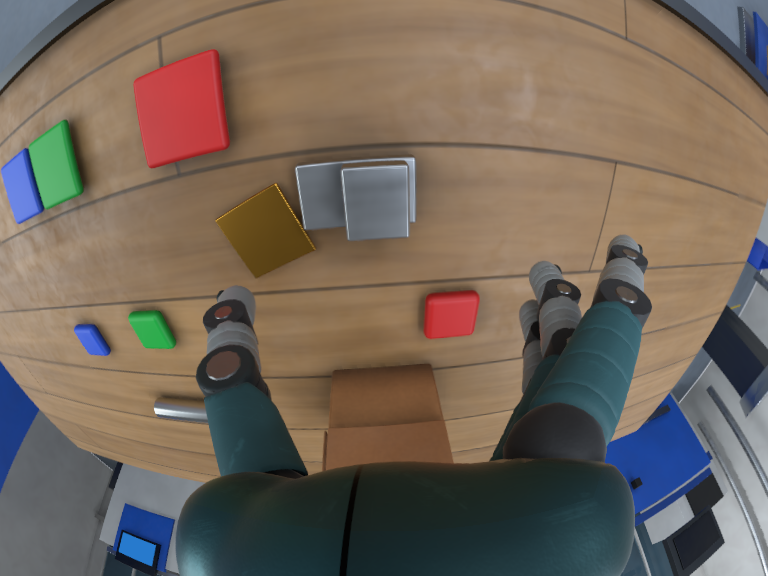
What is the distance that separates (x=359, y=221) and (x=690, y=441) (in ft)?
9.390

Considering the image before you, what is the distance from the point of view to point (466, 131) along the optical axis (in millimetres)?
236

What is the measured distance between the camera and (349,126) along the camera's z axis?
22.9 cm

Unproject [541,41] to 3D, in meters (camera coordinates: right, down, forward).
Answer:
(0.138, -0.215, 0.185)

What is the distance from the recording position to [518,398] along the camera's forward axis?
0.465m

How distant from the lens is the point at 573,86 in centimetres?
20.7

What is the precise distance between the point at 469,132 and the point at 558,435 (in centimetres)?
25.6

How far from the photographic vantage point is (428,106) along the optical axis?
22.3cm

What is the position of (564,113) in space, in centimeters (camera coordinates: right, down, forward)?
(16.9, -16.3, 22.3)

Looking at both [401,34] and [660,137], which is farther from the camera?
[660,137]

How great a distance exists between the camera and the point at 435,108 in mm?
224

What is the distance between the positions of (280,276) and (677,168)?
50.3 cm

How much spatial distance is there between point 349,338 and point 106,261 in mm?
327

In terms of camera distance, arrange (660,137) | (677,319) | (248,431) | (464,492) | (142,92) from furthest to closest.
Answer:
(677,319) → (660,137) → (142,92) → (248,431) → (464,492)

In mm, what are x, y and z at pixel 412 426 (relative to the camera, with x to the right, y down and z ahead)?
(31, 149, 309)

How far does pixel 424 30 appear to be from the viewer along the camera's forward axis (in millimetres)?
185

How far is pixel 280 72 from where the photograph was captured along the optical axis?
0.197 meters

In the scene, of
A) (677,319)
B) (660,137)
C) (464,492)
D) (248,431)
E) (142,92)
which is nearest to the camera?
(464,492)

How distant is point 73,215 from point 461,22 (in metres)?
0.460

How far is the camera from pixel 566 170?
0.256 metres

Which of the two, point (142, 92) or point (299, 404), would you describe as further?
point (299, 404)

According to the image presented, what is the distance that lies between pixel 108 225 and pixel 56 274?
177 mm

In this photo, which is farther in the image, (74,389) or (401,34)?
(74,389)
